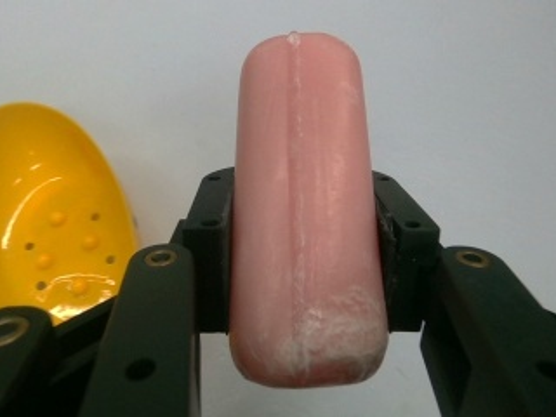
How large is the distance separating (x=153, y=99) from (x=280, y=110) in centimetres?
17.5

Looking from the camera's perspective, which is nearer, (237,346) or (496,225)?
(237,346)

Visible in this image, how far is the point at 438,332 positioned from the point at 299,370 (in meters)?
0.03

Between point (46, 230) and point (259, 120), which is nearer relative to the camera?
point (259, 120)

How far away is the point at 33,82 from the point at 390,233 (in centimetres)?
24.8

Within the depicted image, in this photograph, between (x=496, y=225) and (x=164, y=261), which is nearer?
(x=164, y=261)

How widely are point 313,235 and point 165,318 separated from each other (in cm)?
3.5

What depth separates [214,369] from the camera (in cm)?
18.4

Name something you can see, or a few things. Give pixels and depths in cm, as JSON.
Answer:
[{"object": "pink soap bar", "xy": [303, 209], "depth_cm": 8.2}, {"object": "yellow perforated oval dish", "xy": [23, 216], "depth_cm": 17.4}]

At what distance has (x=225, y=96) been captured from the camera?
0.811ft

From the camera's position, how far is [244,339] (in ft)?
0.25

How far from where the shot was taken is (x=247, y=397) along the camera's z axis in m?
0.18

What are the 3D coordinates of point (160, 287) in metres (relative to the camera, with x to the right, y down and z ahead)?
(-0.021, 0.014, 0.067)

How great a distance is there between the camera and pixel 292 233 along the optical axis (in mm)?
80

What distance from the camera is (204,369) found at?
0.603 feet

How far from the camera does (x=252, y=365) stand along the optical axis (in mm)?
75

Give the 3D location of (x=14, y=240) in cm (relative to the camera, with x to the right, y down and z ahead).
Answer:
(-12.1, 1.5, 17.0)

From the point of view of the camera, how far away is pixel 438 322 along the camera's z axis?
0.07 metres
